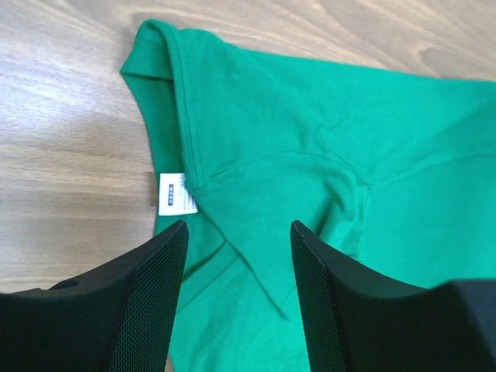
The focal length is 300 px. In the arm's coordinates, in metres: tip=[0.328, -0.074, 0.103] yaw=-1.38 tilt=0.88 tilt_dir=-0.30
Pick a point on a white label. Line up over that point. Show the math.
White label: at (176, 201)
Going straight down, the gripper lands at: (186, 199)
Error right in the image ≈ -0.007 m
Error up in the image ≈ -0.002 m
Image right, in the arm's axes = (cos(yaw), sin(yaw)) = (cos(-1.38), sin(-1.38)) = (0.190, -0.982)
Image up, in the arm's axes = (-sin(yaw), cos(yaw)) = (0.982, 0.190)
Move = error right × image right + error up × image up = -0.007 × (0.190, -0.982) + (-0.002) × (0.982, 0.190) = (-0.003, 0.006) m
Target = tip + move = (0.328, -0.074) + (-0.003, 0.006) = (0.325, -0.068) m
Length of the move = √((-0.003)² + 0.006²) = 0.007 m
Lined up already (within 0.02 m)? 0.007 < 0.02, so yes
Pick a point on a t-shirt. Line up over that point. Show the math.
T-shirt: at (374, 156)
Going straight down, the gripper lands at: (186, 199)
Error right in the image ≈ 0.205 m
Error up in the image ≈ 0.026 m
Image right, in the arm's axes = (cos(yaw), sin(yaw)) = (cos(-1.38), sin(-1.38)) = (0.190, -0.982)
Image up, in the arm's axes = (-sin(yaw), cos(yaw)) = (0.982, 0.190)
Move = error right × image right + error up × image up = 0.205 × (0.190, -0.982) + 0.026 × (0.982, 0.190) = (0.064, -0.196) m
Target = tip + move = (0.328, -0.074) + (0.064, -0.196) = (0.392, -0.270) m
Length of the move = √(0.064² + (-0.196)²) = 0.206 m
Lined up already (within 0.02 m)? 0.206 ≥ 0.02, so no
